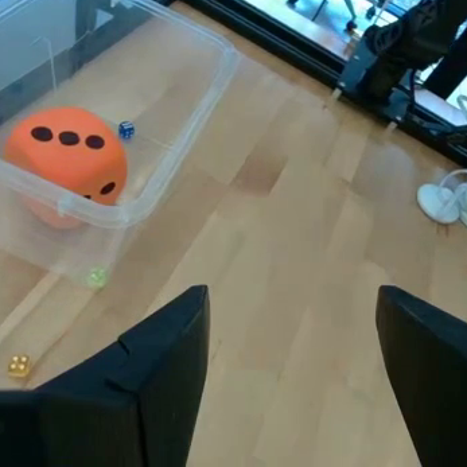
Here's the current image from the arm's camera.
how far from the orange die at 63,144 are the gripper tips right now
Tell me briefly.
Looks like 33.3 centimetres.

